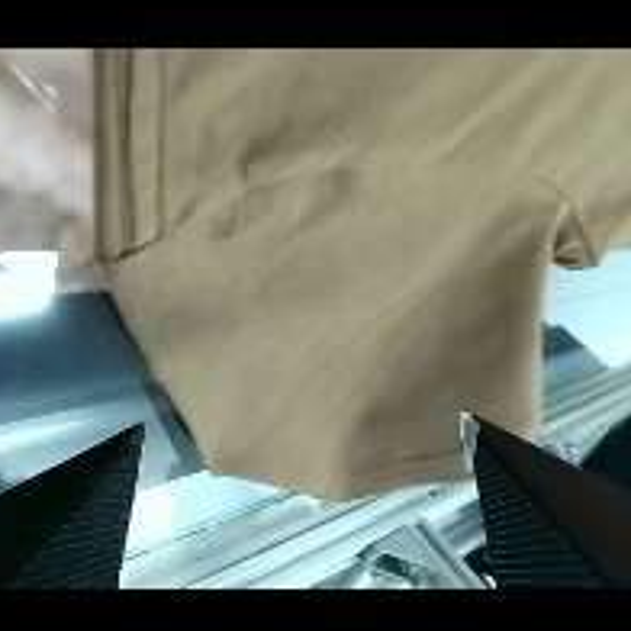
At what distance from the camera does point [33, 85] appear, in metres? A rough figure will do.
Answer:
approx. 0.14 m
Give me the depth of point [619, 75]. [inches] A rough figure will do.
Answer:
approx. 10 in
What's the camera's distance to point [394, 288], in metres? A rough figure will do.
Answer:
approx. 0.27 m
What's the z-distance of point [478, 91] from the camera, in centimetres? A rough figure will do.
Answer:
approx. 21 cm
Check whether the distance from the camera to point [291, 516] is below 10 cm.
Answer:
no
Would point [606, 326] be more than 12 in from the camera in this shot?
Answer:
yes
